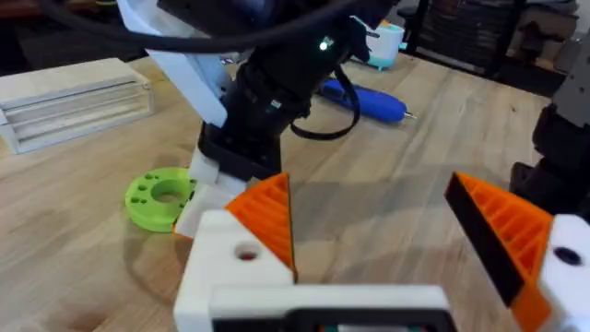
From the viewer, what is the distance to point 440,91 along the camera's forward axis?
2.422 feet

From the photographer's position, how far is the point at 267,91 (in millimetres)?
240

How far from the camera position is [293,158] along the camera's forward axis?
1.570ft

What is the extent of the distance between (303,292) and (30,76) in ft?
1.755

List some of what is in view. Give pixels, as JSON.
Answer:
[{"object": "green ring disc", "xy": [162, 195]}, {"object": "blue screwdriver", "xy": [363, 100]}, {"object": "clear box", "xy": [75, 101]}]

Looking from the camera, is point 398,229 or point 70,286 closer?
point 70,286

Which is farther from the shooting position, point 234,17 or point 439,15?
point 439,15

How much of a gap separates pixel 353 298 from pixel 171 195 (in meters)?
0.330

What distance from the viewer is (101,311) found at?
0.912ft

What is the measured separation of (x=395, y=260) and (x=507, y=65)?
62.68 inches

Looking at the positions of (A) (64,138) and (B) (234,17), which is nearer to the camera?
(B) (234,17)

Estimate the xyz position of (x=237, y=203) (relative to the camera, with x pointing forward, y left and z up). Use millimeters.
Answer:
(154, 25, -16)

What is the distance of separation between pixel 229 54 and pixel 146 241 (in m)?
0.443

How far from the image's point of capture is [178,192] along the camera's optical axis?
0.393 meters

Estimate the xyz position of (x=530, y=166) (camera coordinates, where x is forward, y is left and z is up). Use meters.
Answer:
(0.516, -0.367, 0.004)

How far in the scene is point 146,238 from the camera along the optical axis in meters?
0.339

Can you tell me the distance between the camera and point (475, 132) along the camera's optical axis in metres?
0.610

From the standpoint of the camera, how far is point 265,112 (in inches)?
9.93
